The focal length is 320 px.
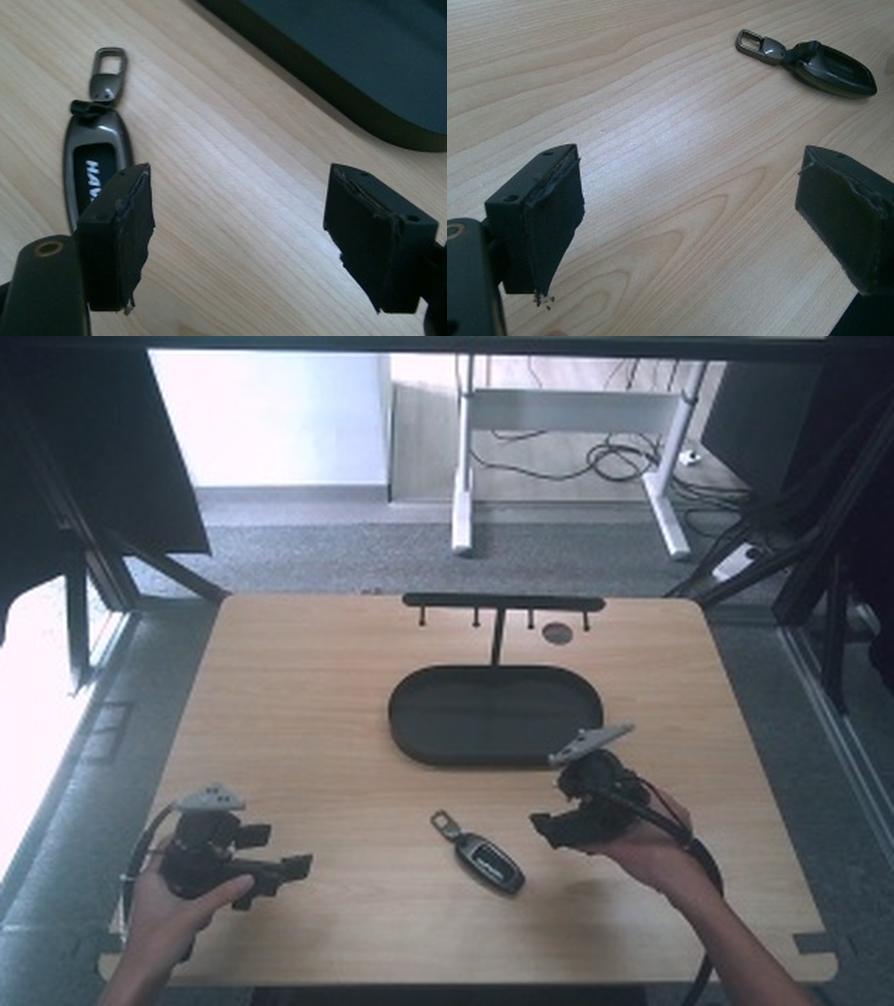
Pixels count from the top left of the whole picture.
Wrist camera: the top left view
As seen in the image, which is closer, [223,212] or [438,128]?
[223,212]

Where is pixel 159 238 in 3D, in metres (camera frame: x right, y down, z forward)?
(-0.038, 0.042, 0.185)

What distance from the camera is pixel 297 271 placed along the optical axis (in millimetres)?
185

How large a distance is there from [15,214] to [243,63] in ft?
0.575

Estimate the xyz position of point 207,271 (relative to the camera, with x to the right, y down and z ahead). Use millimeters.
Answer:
(-9, 60, 182)

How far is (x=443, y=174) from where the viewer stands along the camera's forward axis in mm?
206

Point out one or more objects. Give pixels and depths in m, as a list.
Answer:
- key [94, 164]: 0.177 m

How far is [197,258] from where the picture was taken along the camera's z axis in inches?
7.23

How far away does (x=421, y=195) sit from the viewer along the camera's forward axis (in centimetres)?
20.2

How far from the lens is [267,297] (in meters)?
0.181

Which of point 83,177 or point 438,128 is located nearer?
point 83,177

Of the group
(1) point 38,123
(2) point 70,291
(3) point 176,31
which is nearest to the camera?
(2) point 70,291

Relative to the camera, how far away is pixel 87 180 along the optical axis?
17.5 centimetres

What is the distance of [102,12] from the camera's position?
222mm

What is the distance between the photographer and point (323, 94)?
0.211 m

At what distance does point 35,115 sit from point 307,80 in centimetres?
18.0

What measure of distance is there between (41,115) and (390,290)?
0.212m

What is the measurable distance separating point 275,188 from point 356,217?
116mm
